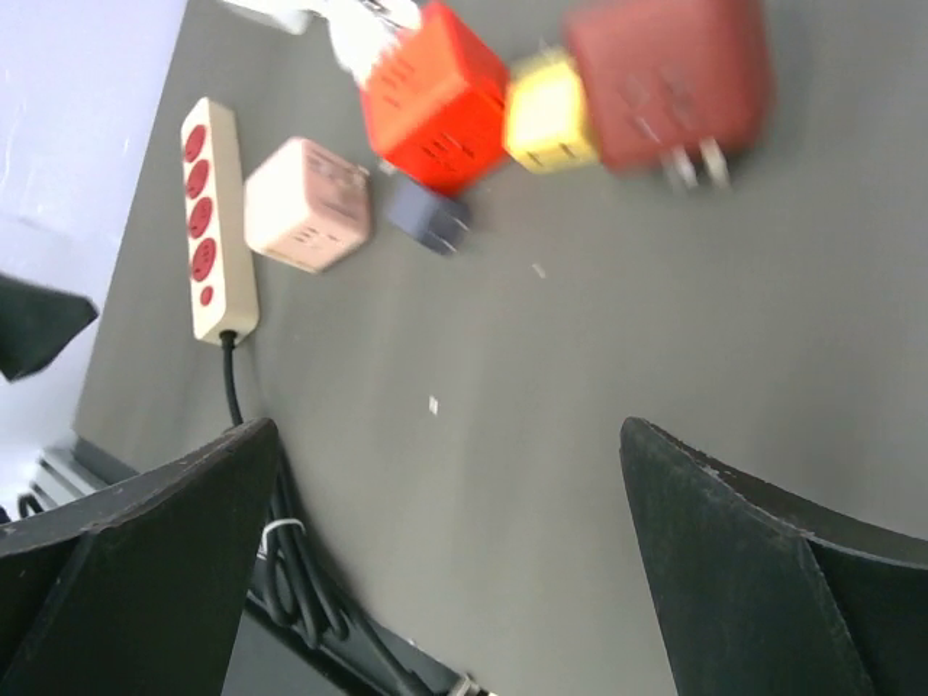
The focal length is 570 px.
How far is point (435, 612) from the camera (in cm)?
27.3
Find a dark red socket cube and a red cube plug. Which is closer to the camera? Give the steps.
Dark red socket cube: pixel (674, 71), depth ~ 18.8 cm
Red cube plug: pixel (432, 100), depth ~ 26.4 cm
Comparison: 18.8 < 26.4
Closer to the camera: dark red socket cube
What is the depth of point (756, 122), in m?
0.194
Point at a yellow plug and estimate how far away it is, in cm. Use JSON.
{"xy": [548, 137], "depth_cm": 25.9}
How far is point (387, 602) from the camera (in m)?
0.294
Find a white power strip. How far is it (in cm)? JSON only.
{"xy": [224, 290], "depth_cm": 42.0}
